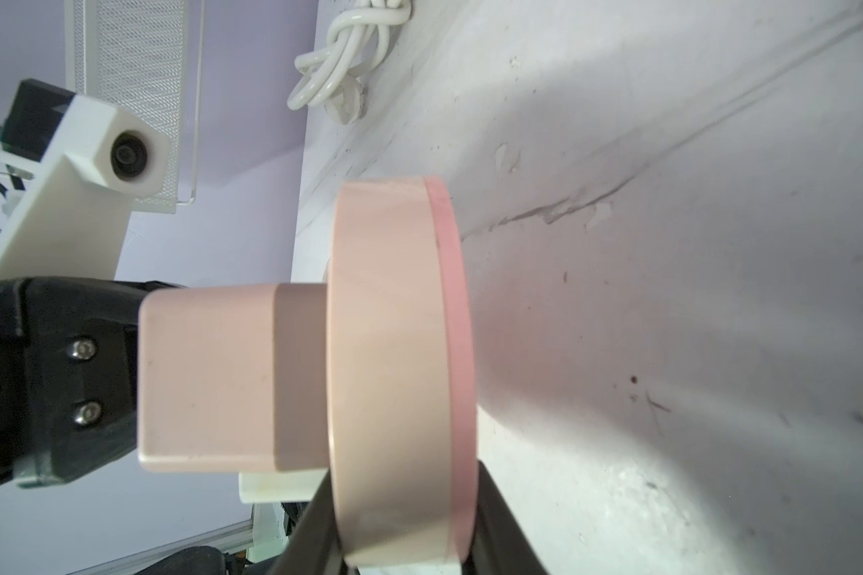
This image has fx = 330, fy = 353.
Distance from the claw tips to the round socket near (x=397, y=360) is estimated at five centimetres.
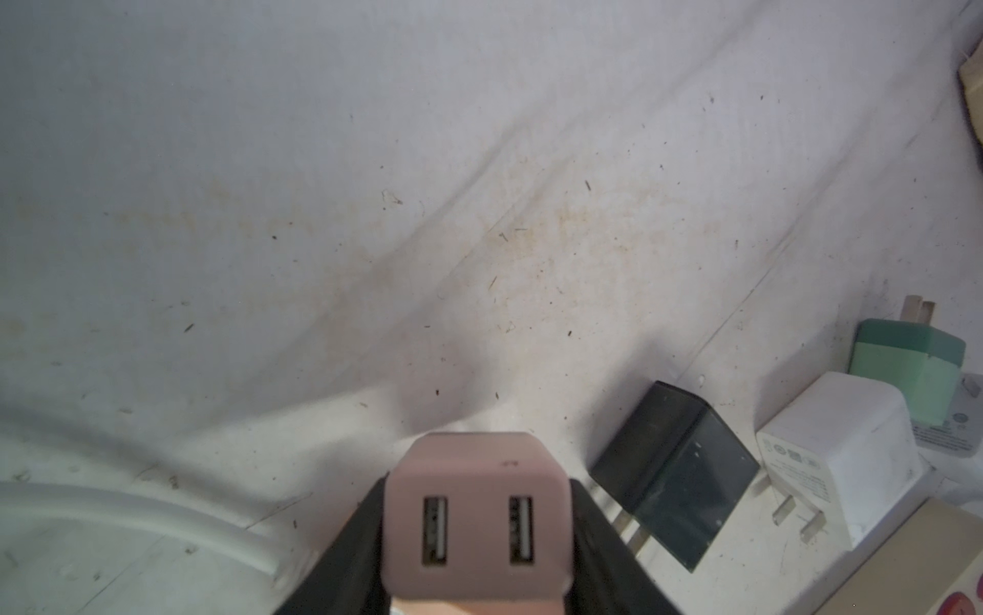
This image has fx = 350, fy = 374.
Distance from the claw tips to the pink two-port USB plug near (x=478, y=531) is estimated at three centimetres.
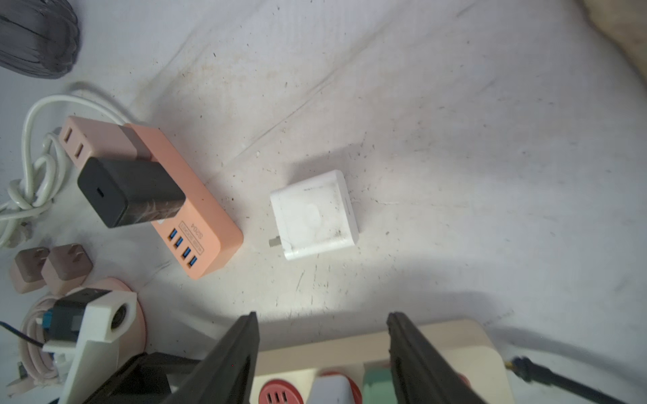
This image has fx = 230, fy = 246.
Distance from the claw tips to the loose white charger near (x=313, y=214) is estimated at eight centimetres.
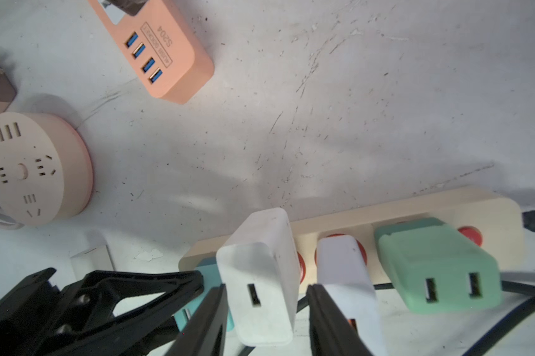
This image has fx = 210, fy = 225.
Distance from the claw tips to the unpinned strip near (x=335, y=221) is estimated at nine centimetres.
